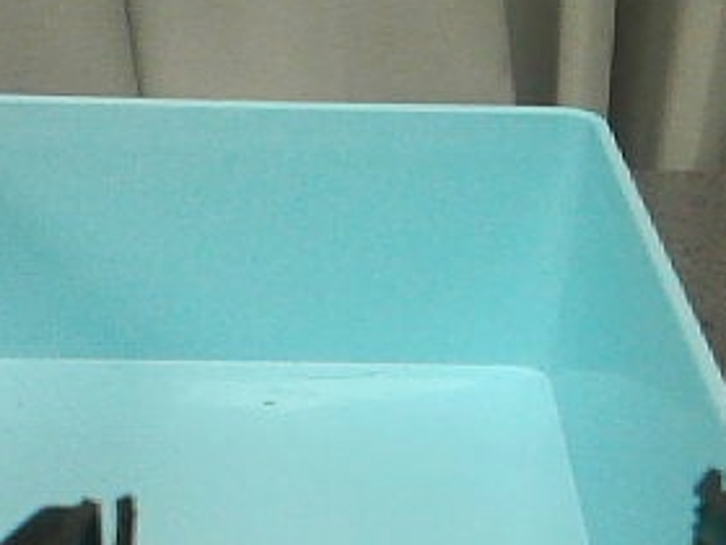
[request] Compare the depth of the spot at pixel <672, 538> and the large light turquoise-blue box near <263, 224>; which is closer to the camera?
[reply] the spot at pixel <672, 538>
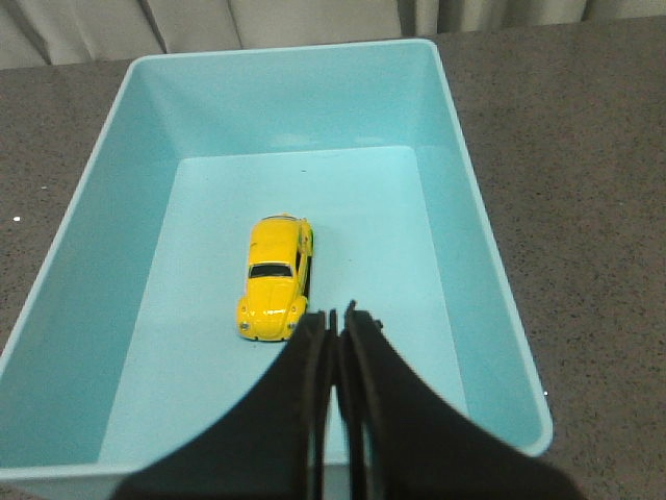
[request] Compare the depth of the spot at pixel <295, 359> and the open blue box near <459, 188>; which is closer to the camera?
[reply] the spot at pixel <295, 359>
